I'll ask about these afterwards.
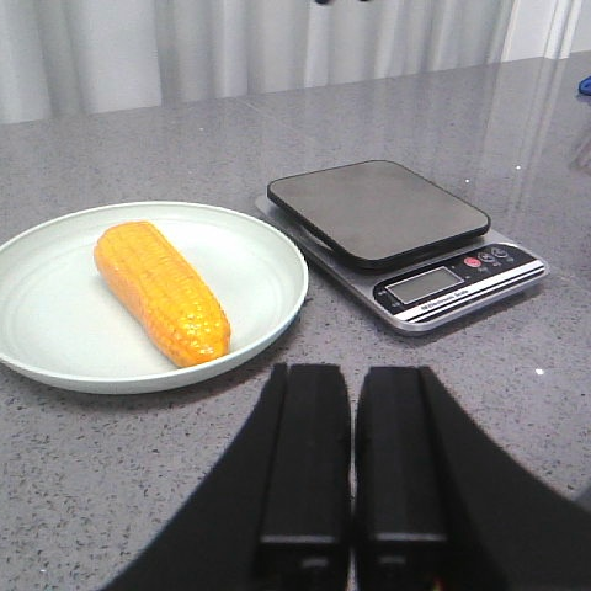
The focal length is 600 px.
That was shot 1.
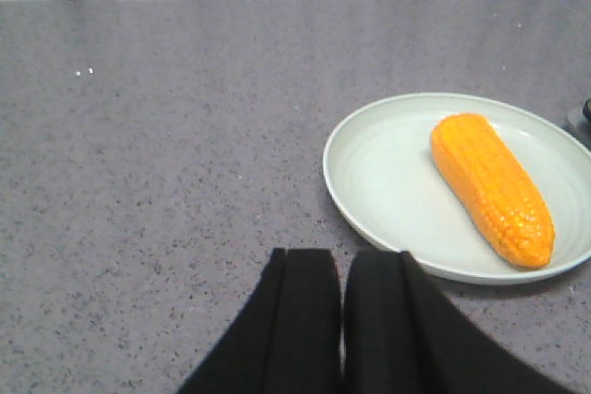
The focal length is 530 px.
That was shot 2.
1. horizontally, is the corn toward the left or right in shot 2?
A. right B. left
A. right
